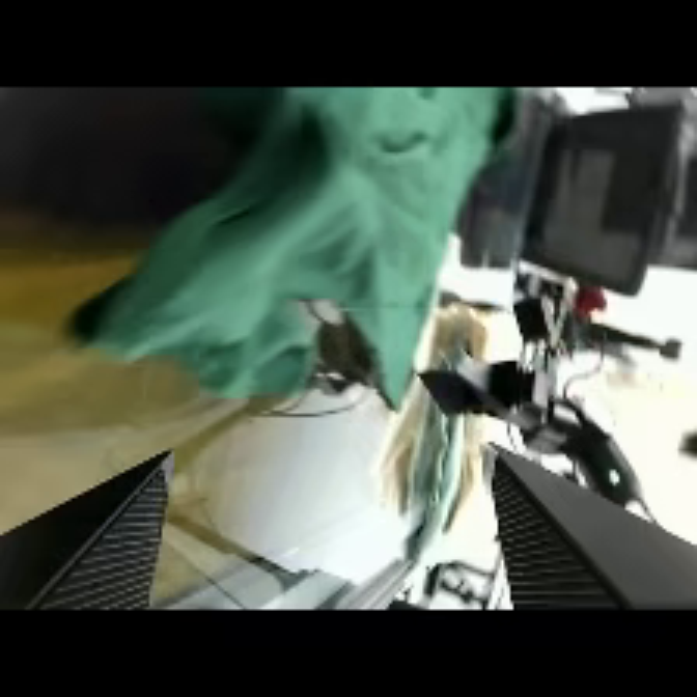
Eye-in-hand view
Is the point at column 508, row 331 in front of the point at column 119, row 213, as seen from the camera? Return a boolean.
False
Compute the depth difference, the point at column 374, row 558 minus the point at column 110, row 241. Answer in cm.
55.0 cm
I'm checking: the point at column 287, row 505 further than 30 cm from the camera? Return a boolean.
True
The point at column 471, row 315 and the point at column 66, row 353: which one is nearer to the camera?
The point at column 66, row 353
